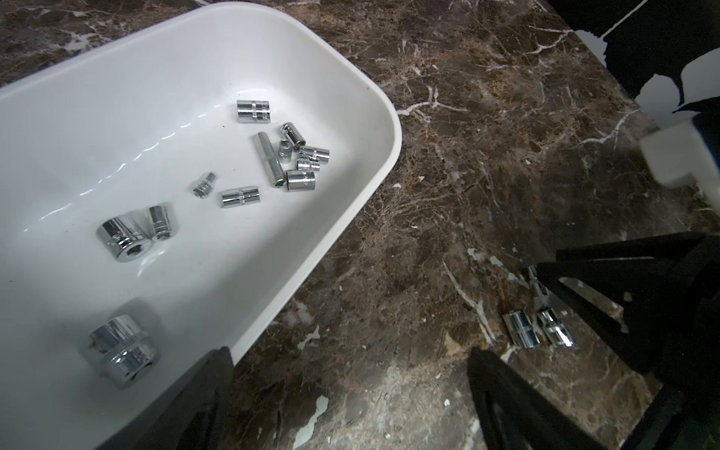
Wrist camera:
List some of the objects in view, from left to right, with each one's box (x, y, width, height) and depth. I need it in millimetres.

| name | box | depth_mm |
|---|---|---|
| white plastic tray | [0, 3, 401, 446] | 187 |
| silver metal socket | [82, 315, 78, 74] | 130 |
| silver metal socket | [96, 215, 57, 47] | 153 |
| silver metal socket | [147, 205, 26, 37] | 165 |
| silver metal socket | [192, 172, 25, 27] | 186 |
| silver metal socket | [221, 186, 39, 22] | 184 |
| silver metal socket | [237, 100, 33, 23] | 210 |
| silver metal socket | [258, 132, 27, 56] | 203 |
| silver metal socket | [278, 139, 15, 25] | 204 |
| silver metal socket | [280, 122, 26, 28] | 214 |
| silver metal socket | [286, 170, 29, 21] | 198 |
| silver metal socket | [296, 158, 24, 14] | 210 |
| silver metal socket | [298, 146, 32, 18] | 217 |
| silver metal socket | [502, 311, 38, 38] | 209 |

